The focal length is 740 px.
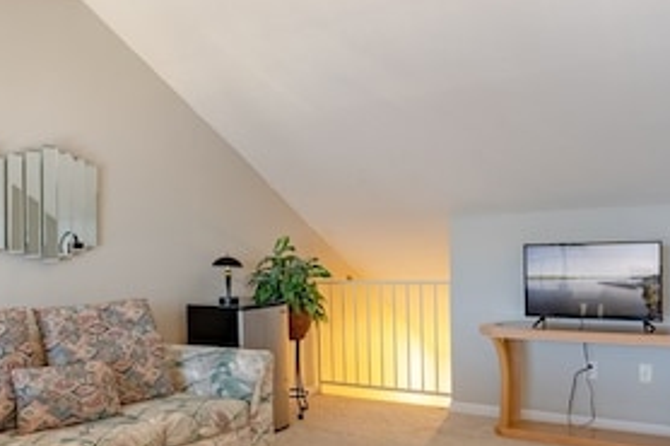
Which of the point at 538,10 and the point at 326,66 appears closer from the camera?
the point at 538,10

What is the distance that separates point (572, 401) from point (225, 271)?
247 cm

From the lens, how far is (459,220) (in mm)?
5688

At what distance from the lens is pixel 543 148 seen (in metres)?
4.80

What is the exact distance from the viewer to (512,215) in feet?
18.1

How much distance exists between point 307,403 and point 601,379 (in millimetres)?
1968

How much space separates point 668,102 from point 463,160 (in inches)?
46.9

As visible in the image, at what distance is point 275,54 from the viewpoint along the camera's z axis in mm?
4498

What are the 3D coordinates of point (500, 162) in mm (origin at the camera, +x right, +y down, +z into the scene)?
(995, -370, 5000)

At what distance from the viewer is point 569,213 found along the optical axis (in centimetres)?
536

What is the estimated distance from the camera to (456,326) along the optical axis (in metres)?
5.69

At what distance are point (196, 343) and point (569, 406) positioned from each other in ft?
8.28

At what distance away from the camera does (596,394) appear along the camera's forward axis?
5233 mm

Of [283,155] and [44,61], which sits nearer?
[44,61]

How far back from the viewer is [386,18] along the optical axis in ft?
13.3

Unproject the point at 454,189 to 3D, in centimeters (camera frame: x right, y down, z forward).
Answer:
(77, -22, 537)

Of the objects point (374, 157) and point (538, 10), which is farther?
point (374, 157)

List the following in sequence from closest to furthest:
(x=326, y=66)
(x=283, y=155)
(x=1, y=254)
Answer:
(x=1, y=254), (x=326, y=66), (x=283, y=155)

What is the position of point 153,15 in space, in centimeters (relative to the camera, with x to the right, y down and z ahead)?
(-109, -124, 438)

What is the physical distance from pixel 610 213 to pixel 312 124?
6.57 ft

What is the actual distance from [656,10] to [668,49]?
0.27 metres

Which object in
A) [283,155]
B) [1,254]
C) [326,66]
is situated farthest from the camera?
[283,155]

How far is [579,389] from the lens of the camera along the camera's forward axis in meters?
5.28
